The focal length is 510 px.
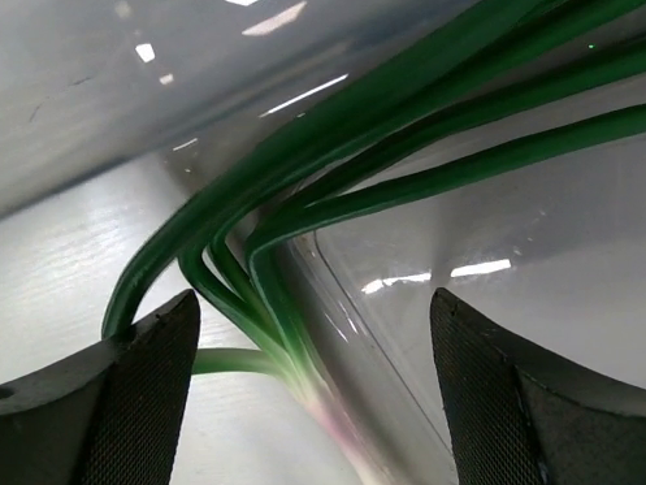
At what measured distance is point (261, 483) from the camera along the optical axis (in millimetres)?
262

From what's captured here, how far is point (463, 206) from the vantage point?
0.13 metres

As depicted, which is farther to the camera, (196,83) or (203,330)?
(203,330)

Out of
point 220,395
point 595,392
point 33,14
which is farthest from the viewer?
point 220,395

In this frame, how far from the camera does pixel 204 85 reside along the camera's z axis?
124 mm

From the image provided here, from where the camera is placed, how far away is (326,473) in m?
0.24

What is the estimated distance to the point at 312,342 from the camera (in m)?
0.17

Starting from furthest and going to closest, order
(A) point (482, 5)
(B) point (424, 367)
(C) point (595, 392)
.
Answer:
(B) point (424, 367)
(A) point (482, 5)
(C) point (595, 392)

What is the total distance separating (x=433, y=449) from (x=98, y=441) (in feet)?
0.52

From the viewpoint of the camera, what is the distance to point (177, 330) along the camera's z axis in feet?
0.41

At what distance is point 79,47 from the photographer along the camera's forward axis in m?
0.12

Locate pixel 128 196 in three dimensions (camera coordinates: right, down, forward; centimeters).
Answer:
(-5.9, -1.4, 15.2)

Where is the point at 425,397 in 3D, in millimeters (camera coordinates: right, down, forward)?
(37, 56, 184)

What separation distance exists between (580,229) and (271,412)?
0.470ft

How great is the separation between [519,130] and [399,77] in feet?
0.11

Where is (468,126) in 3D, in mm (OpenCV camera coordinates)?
(33, -26, 114)

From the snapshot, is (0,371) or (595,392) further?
(0,371)

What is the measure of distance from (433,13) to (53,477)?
105mm

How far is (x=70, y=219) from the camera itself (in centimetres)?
16.3

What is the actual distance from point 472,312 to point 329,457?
5.44 inches

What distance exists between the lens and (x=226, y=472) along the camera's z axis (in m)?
0.26

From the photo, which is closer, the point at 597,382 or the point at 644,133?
the point at 597,382
